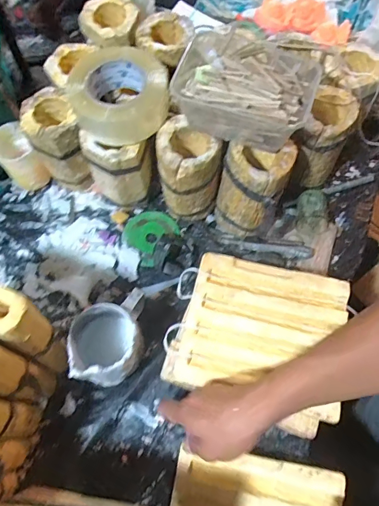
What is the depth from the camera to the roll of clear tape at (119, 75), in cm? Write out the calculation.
Edge pixels: (66, 96), (168, 96)
True size parallel to the image plane ≈ 13.8 cm
Size in pixels = 168 − 66 = 102 px
Focal length ≈ 390 px
Distance from the camera = focal length × true size / size in pixels = 390 × 13.8 / 102 = 52.8 cm
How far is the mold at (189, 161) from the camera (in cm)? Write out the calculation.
Edge pixels: (184, 115), (173, 216)
True size parallel to the image plane ≈ 15.3 cm
Size in pixels = √((184 − 173)² + (216 − 115)²) = 102 px
Distance from the camera = focal length × true size / size in pixels = 390 × 15.3 / 102 = 58.5 cm
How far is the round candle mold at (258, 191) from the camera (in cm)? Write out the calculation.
Edge pixels: (292, 140), (219, 228)
True size parallel to the image plane ≈ 17.0 cm
Size in pixels = √((292 − 219)² + (228 − 140)²) = 114 px
Distance from the camera = focal length × true size / size in pixels = 390 × 17.0 / 114 = 58.2 cm
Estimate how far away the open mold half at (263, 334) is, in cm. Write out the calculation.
Edge pixels: (161, 369), (341, 407)
True size parallel to the image plane ≈ 24.8 cm
Size in pixels = √((341 − 161)² + (407 − 369)²) = 184 px
Distance from the camera = focal length × true size / size in pixels = 390 × 24.8 / 184 = 52.6 cm
